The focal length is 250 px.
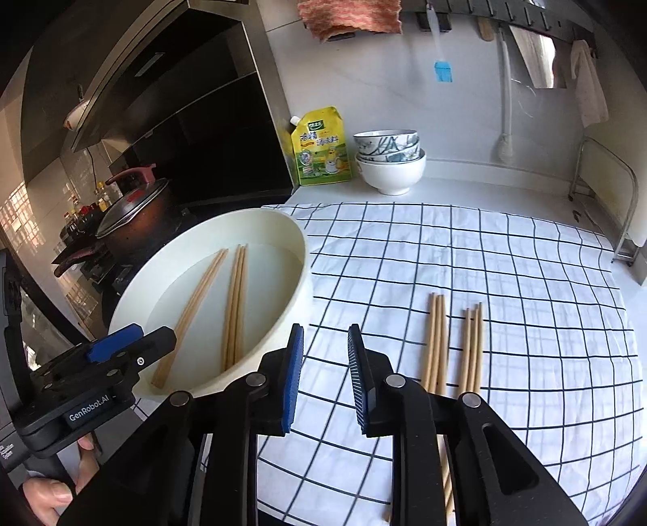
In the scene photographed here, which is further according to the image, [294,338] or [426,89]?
[426,89]

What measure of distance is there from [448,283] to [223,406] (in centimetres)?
28.0

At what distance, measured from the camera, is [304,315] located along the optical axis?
0.774 ft

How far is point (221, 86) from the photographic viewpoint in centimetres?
39.1

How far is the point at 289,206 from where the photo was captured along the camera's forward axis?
0.476m

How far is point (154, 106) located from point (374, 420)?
834 mm

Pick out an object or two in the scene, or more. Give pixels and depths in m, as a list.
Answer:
- black-and-white checked cloth (506, 283): 0.252 m
- yellow-green refill pouch (322, 148): 0.507 m

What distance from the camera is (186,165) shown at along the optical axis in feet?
1.923

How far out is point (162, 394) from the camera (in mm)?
215

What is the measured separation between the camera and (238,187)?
0.591 meters

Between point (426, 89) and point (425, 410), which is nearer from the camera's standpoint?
point (425, 410)

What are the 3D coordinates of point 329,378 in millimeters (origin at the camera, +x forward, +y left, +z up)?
(228, -5, -99)

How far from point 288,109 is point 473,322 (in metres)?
0.557

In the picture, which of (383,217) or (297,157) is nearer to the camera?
(383,217)

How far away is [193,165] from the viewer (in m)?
0.581

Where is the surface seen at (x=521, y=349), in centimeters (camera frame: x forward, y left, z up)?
(19.1, -20.5, -7.6)

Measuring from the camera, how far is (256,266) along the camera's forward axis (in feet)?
1.102

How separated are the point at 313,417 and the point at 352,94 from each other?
0.555 metres
